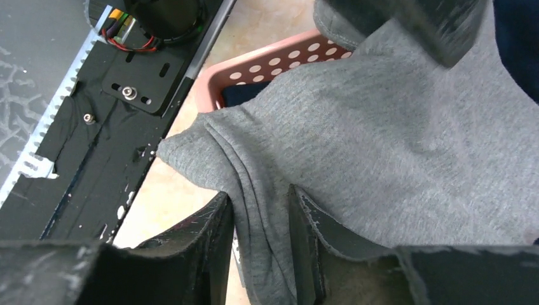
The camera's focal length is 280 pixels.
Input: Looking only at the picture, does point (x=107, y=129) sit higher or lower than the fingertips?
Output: In the picture, point (x=107, y=129) appears higher than the fingertips.
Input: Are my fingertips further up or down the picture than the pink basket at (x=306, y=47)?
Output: In the picture, the fingertips appear further down.
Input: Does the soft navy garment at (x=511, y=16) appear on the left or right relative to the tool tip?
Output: It's right for the soft navy garment at (x=511, y=16).
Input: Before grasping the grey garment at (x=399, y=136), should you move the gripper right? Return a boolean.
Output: true
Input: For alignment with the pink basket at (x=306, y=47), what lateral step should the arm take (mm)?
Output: Around 30 mm to the right.
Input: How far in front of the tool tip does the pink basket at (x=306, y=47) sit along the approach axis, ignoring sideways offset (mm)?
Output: 102 mm ahead.
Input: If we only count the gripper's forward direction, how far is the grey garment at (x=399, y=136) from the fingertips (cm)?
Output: Looks like 2.1 cm.
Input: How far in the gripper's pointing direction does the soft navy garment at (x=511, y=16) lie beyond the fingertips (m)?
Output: That'd be 0.122 m.
